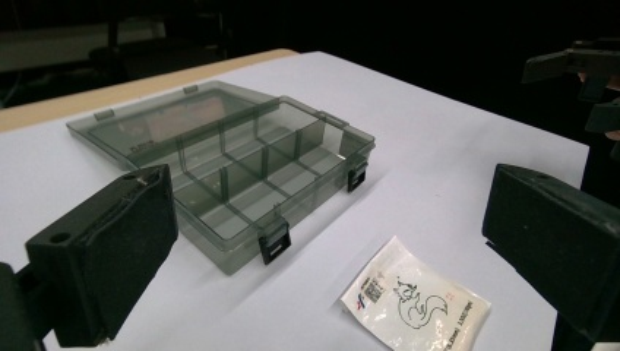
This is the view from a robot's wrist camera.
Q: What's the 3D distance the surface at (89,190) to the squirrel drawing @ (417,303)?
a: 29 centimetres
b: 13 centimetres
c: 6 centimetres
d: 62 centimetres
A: a
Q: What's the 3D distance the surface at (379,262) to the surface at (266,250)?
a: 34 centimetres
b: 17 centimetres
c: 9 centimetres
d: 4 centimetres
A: c
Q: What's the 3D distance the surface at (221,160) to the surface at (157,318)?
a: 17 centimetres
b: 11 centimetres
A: a
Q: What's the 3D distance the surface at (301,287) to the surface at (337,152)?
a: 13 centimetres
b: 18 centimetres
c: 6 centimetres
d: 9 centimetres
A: b
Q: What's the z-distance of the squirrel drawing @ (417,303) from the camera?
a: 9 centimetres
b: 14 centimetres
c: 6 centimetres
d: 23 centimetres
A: d
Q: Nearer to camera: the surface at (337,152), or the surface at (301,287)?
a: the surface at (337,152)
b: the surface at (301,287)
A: b
